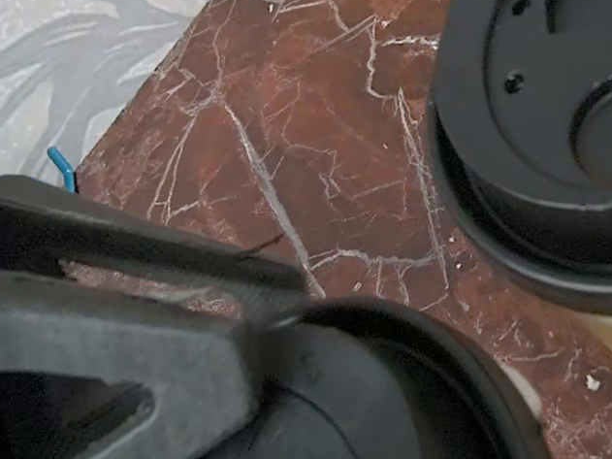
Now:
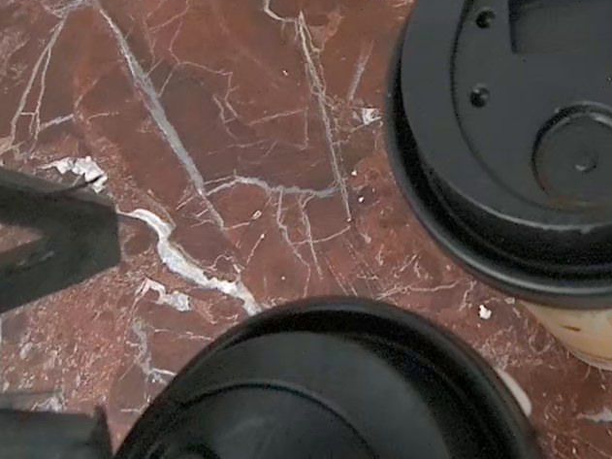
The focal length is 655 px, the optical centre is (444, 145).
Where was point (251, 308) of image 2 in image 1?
hidden
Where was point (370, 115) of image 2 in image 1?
hidden
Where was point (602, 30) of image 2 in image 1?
out of view
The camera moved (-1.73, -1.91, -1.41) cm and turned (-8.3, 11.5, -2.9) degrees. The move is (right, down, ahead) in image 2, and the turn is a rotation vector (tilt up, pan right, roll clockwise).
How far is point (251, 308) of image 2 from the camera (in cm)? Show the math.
Same point in image 1: hidden, so can't triangulate
Estimated depth ≈ 33.5 cm
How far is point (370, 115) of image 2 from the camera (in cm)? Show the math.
Same point in image 1: hidden, so can't triangulate
Estimated depth ≈ 36.5 cm
